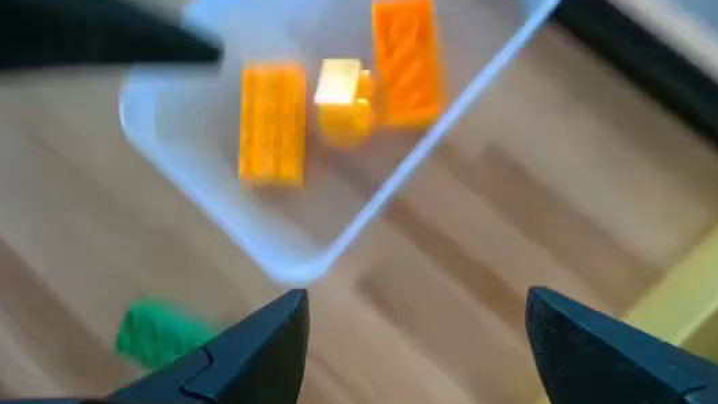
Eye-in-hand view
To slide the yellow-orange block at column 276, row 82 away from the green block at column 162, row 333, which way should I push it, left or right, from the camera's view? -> right
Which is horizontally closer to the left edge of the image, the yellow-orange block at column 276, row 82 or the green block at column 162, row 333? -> the green block
